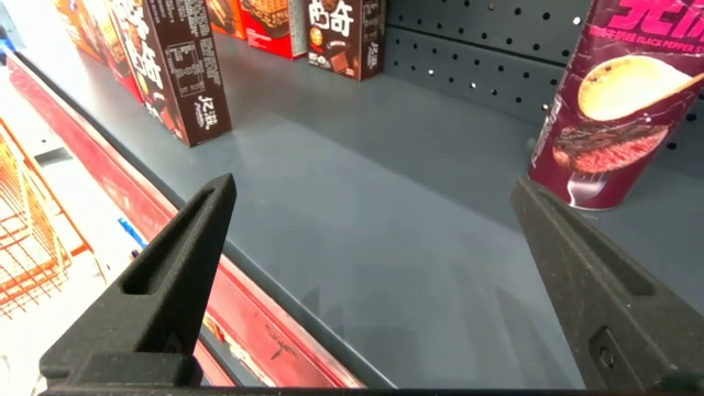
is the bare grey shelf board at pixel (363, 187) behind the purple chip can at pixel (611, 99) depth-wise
yep
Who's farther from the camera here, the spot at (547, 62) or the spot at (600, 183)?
the spot at (547, 62)
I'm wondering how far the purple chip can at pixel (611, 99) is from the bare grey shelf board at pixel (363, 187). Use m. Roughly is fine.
approx. 0.18 m
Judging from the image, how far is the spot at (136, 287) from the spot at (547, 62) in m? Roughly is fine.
approx. 0.38 m
